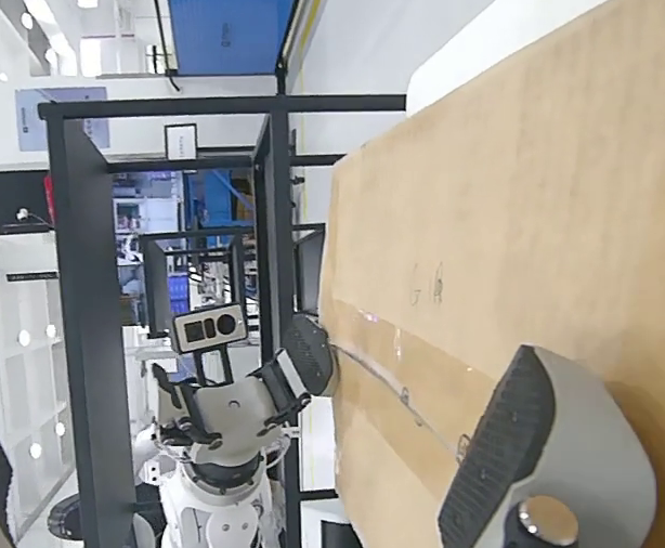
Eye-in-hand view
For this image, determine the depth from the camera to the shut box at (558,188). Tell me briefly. The depth is 0.120 m.
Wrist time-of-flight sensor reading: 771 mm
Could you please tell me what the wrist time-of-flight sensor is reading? It reads 771 mm.
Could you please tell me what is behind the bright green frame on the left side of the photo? The frame on the left is actually black rather than bright green, and shelves and equipment can be seen through it.
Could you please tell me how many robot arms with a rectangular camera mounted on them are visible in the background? Just one.
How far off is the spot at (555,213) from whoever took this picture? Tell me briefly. 0.121 m from the camera.
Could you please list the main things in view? I can see a large taped cardboard box, a robot arm with a gripper and a camera, black metal framing, a blue panel, and part of a grey gripper in the foreground.
